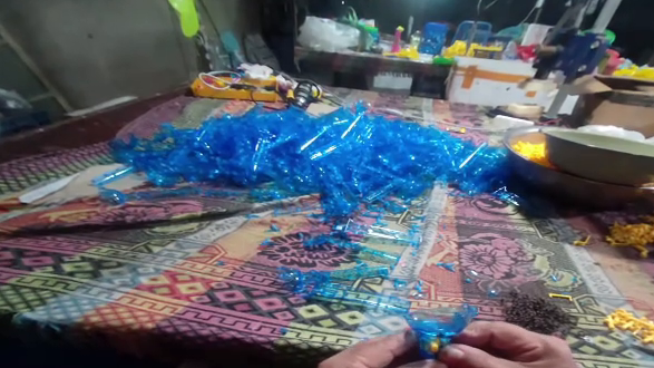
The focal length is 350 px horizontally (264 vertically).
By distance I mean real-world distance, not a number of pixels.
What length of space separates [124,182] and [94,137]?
0.267 meters

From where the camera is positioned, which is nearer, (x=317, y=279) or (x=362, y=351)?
(x=362, y=351)

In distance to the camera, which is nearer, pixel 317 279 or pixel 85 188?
pixel 317 279

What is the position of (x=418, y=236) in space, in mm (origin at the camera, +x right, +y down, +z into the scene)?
(139, 104, 510)

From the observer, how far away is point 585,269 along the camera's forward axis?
433mm

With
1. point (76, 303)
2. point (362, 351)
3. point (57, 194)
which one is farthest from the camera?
point (57, 194)

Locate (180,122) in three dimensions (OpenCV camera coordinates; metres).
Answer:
(-0.354, -0.185, 1.025)

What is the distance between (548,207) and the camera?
0.619 meters

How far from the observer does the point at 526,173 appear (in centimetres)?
66.6

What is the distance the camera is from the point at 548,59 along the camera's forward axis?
1116mm

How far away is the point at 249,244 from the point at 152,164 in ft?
1.070

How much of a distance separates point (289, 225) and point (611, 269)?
0.484m

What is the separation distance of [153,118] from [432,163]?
71.0cm

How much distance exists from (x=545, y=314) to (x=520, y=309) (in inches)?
1.08

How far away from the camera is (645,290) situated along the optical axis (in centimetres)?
38.8

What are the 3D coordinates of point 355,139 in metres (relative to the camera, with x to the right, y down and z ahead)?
(0.061, -0.108, 0.730)

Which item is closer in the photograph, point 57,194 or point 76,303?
point 76,303

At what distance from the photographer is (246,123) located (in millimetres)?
774

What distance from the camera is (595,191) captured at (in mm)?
624

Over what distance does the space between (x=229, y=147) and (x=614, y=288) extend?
27.73 inches

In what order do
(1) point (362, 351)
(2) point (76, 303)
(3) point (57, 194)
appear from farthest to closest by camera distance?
(3) point (57, 194) → (2) point (76, 303) → (1) point (362, 351)

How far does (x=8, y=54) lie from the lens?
7.332 feet

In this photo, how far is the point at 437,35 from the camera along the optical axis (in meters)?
2.951
